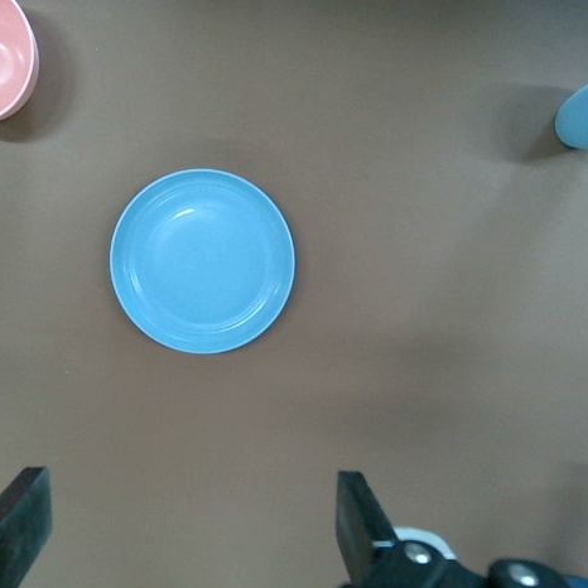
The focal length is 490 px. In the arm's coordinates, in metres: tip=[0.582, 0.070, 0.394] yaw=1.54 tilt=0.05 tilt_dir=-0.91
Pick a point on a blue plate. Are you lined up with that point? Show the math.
Blue plate: at (202, 261)
Spot straight below the gripper: (230, 306)
Error right in the image ≈ -0.032 m
Error up in the image ≈ 0.051 m
Image right, in the arm's axes = (cos(yaw), sin(yaw)) = (cos(1.54), sin(1.54)) = (0.031, 1.000)
Image up, in the arm's axes = (-sin(yaw), cos(yaw)) = (-1.000, 0.031)
Move = error right × image right + error up × image up = -0.032 × (0.031, 1.000) + 0.051 × (-1.000, 0.031) = (-0.052, -0.030) m
Goal = tip + move = (0.582, 0.070) + (-0.052, -0.030) = (0.530, 0.040) m
Length of the move = √((-0.052)² + (-0.030)²) = 0.060 m
Lined up (within 0.02 m)? 0.060 ≥ 0.02, so no
